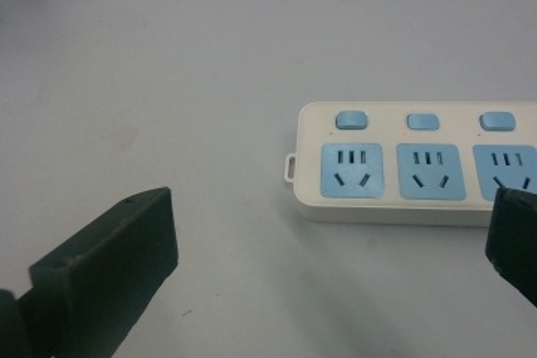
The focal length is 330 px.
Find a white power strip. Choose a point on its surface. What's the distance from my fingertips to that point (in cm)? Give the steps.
Where the fingertips would meet: at (327, 197), depth: about 11.2 cm
White power strip: at (396, 161), depth: about 18.0 cm
Forward = object depth - fingertip depth = 18.0 - 11.2 = 6.8 cm
Right of the fingertips: about 4.3 cm
Down from the fingertips: about -1.6 cm
Straight-line distance = sqrt(forward^2 + right^2 + down^2) = sqrt(6.8^2 + 4.3^2 + (-1.6)^2) = 8.2 cm
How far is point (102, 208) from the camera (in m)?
0.212
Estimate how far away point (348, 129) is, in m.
0.192
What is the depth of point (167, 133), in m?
0.236
